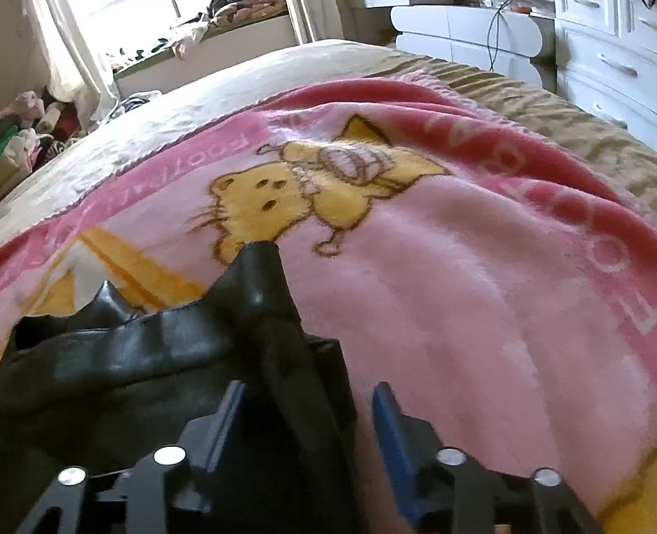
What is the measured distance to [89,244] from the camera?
1.137ft

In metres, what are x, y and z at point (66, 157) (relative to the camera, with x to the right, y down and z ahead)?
(-1.117, -0.520, 1.100)

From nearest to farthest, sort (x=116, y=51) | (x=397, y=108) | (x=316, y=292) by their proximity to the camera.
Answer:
(x=316, y=292) < (x=397, y=108) < (x=116, y=51)

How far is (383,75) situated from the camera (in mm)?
599

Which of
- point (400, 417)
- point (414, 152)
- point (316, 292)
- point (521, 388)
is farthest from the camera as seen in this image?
point (414, 152)

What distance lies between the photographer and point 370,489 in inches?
4.69

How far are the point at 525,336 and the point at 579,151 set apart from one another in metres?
0.28

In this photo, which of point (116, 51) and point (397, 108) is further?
point (116, 51)

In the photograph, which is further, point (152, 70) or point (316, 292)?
point (152, 70)

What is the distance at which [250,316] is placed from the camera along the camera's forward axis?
0.412ft

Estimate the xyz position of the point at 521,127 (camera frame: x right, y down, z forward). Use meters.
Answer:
(0.212, -0.158, 0.309)

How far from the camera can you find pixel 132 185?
0.44m

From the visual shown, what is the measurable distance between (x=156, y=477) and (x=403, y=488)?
0.187ft

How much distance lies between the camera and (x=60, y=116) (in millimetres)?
1619

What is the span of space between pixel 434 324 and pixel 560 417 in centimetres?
8.0

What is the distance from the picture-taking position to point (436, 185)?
9.61 inches

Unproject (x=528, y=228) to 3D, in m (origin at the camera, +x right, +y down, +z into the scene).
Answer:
(0.131, -0.028, 0.195)

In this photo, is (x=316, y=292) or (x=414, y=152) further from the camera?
(x=414, y=152)

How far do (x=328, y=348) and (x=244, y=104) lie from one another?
645 mm

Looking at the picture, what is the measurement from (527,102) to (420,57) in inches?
15.83

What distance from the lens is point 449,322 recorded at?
0.16 metres

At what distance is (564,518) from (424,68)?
0.73m

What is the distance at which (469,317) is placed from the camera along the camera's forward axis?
16.2cm
